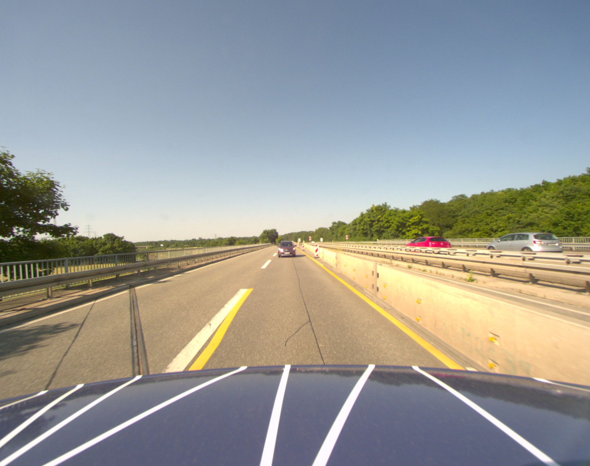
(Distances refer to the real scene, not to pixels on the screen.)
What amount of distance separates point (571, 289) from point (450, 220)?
63259 millimetres

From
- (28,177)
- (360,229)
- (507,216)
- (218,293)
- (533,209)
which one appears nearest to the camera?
(218,293)

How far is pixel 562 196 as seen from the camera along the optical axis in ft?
127

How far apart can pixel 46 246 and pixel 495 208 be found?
217ft

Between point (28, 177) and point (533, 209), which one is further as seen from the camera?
point (533, 209)

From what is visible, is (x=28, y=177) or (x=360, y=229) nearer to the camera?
(x=28, y=177)

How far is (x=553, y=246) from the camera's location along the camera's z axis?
46.5 ft

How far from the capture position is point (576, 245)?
43.8 ft

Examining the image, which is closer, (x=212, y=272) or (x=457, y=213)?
(x=212, y=272)

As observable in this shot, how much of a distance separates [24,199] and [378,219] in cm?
6427

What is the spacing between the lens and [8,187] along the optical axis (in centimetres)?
807

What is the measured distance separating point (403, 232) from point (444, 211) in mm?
13806

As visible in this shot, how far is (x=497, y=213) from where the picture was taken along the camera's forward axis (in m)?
47.5

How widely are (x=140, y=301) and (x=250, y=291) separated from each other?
3.15 metres

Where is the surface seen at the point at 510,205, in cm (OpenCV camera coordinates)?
(4022, -509, 4784)

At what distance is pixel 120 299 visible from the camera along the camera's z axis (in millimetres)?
7234

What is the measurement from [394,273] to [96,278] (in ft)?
39.0

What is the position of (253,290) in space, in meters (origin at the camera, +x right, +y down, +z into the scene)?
(-1.39, 1.94, 8.22)

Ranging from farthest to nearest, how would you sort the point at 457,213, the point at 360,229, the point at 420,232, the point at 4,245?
the point at 360,229 → the point at 457,213 → the point at 420,232 → the point at 4,245

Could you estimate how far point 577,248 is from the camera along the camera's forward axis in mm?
13305

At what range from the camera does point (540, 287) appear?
24.8ft

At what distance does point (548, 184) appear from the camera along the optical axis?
43.8m

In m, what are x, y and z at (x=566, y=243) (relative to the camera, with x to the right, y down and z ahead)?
(14.34, 0.59, 13.56)
